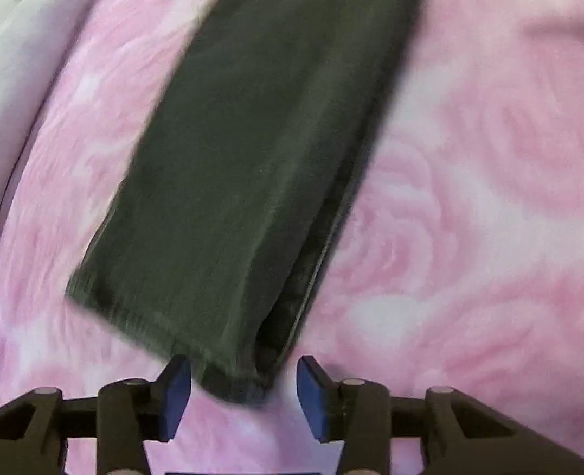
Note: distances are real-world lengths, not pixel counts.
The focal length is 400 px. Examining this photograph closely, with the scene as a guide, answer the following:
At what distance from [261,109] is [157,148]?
7.6cm

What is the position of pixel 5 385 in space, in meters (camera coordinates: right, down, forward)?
(-0.238, 0.120, 0.256)

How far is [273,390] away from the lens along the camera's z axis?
6.72 inches

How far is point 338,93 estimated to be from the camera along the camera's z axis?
206 mm

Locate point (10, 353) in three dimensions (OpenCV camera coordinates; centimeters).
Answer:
(-23.5, 9.4, 26.6)

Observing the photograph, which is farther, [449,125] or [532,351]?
[449,125]

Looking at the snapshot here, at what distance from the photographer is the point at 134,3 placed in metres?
0.397

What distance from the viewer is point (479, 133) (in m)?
0.171

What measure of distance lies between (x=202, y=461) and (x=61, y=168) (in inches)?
11.11

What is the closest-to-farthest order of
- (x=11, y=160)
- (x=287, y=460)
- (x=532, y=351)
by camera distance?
(x=532, y=351), (x=287, y=460), (x=11, y=160)

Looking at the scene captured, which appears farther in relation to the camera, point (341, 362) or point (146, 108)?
point (146, 108)

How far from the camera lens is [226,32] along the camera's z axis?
0.878 ft

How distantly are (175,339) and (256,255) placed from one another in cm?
5.8

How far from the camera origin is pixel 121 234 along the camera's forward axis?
0.235m

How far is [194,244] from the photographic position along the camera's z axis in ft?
0.683

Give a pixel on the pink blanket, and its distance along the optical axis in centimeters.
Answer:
(495, 165), 16.2 centimeters

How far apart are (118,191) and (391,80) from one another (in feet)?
0.603

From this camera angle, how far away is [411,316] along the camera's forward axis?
156mm
